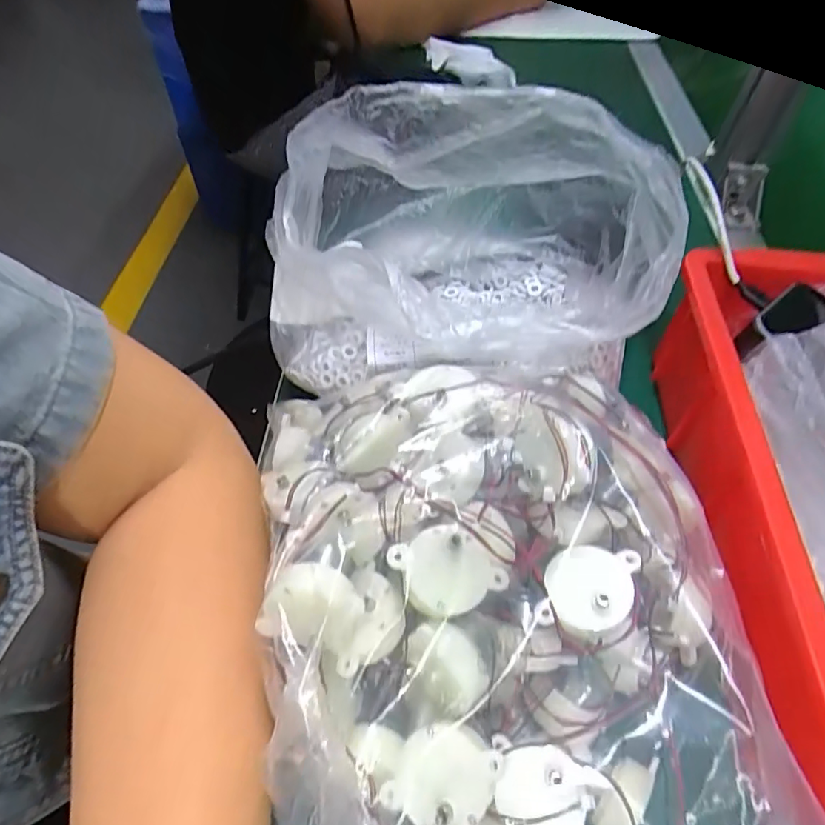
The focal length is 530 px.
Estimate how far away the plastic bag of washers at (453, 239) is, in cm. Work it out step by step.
Edges: (266, 237), (687, 237)
Actual size ~ 22.5 cm
Size in pixels = 687 - 266 = 421 px
Depth = focal length * actual size / size in pixels = 530 * 22.5 / 421 = 28.3 cm
